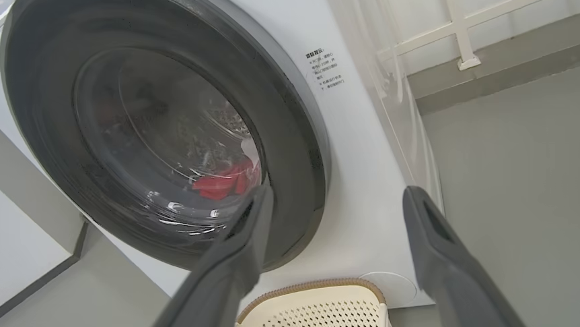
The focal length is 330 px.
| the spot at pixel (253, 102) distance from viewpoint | 38.8 cm. |
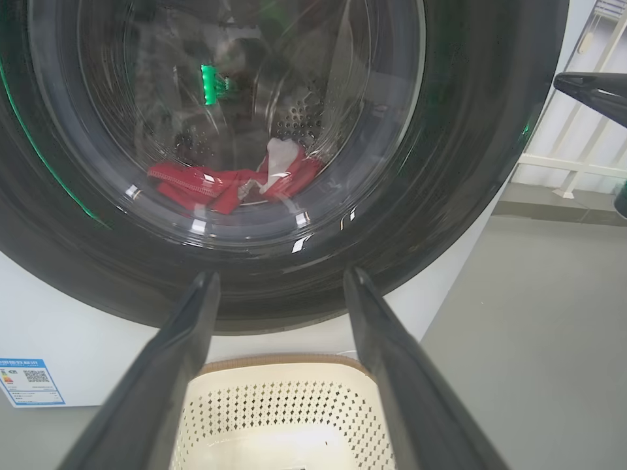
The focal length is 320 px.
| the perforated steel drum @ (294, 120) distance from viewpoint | 36.7 cm. |
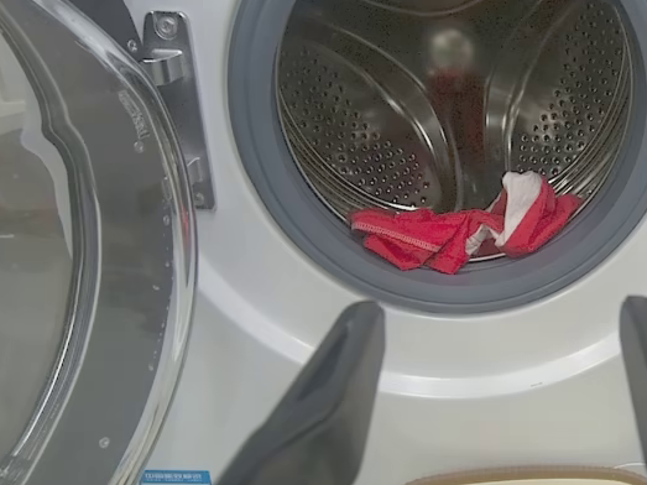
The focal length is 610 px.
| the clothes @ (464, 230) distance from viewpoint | 55.7 cm. |
